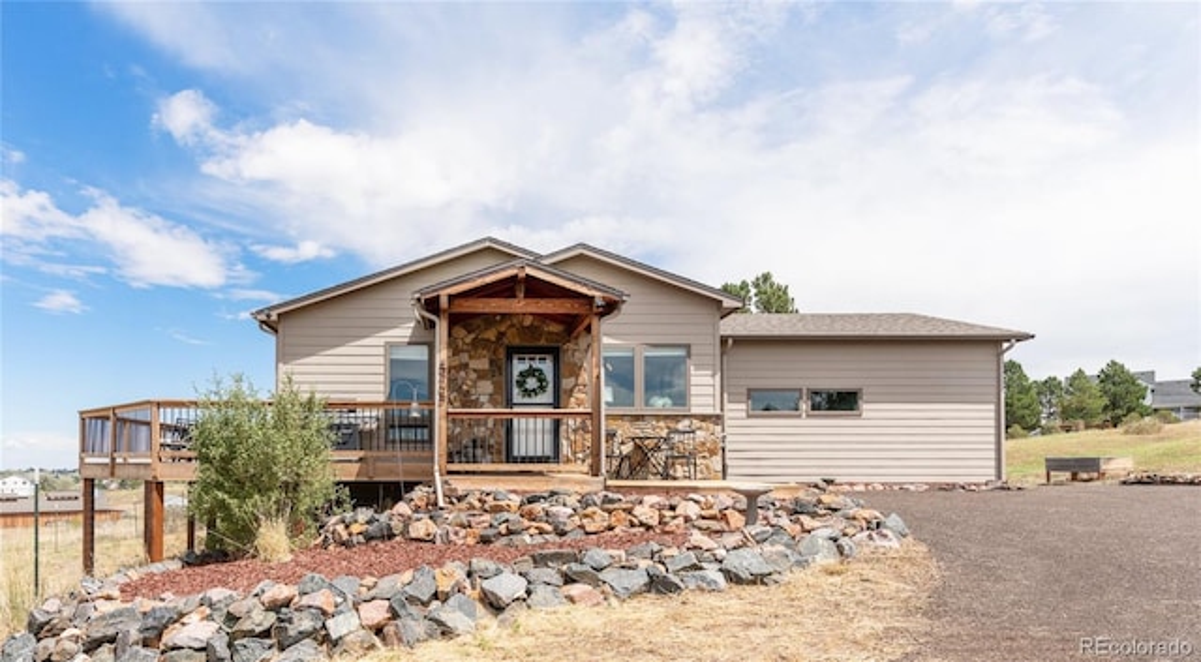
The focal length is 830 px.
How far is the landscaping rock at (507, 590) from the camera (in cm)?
644.1
